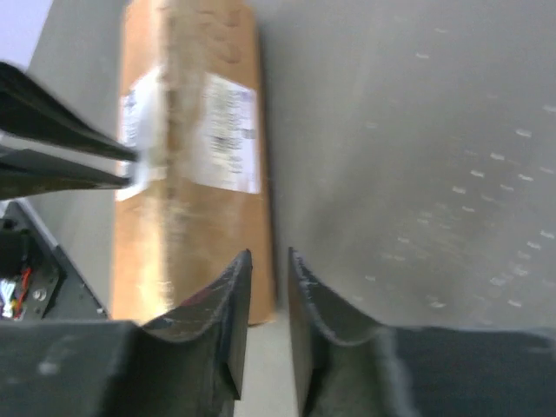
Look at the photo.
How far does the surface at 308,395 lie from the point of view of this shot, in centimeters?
approximately 6.7 cm

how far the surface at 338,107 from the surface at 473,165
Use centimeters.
approximately 9.0 cm

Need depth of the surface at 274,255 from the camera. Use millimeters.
approximately 232 mm

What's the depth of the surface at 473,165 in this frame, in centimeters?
approximately 17.3 cm

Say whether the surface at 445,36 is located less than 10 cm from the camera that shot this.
nope

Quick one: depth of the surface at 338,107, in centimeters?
approximately 22.2 cm

